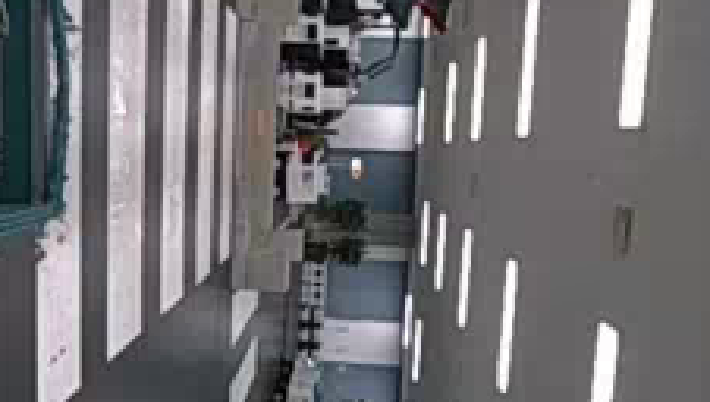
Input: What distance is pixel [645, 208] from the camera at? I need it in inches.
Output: about 152.4 in
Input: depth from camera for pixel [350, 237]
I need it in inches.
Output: about 547.4 in
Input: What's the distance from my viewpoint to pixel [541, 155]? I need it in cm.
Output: about 589.6 cm
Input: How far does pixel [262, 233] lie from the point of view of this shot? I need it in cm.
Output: about 716.2 cm
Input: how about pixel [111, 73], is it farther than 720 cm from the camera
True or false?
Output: false
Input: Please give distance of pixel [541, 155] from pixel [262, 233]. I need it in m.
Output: about 2.898 m
